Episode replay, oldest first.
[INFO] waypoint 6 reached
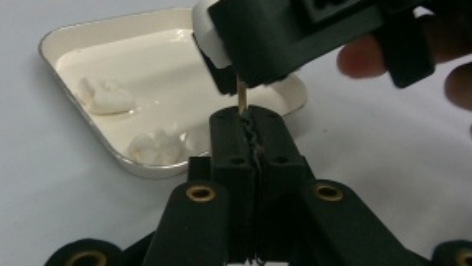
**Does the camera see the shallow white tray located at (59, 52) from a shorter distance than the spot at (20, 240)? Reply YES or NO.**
NO

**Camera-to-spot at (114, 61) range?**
25.7 centimeters

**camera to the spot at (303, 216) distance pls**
7.2 centimeters

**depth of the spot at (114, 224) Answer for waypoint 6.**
16.8 centimeters

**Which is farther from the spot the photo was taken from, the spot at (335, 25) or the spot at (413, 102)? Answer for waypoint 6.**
the spot at (413, 102)

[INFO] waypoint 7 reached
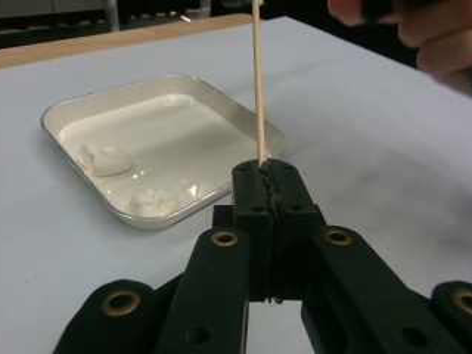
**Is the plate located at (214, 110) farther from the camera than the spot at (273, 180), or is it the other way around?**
the plate located at (214, 110)

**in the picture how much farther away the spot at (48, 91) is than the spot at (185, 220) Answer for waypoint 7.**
8.5 centimeters

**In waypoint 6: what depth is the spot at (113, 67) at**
25.1 centimeters

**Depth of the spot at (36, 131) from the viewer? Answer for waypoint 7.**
24.7 centimeters

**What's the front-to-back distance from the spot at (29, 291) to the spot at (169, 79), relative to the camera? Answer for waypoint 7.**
15.2 centimeters

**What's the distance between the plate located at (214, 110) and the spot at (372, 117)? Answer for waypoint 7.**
17.6 centimeters

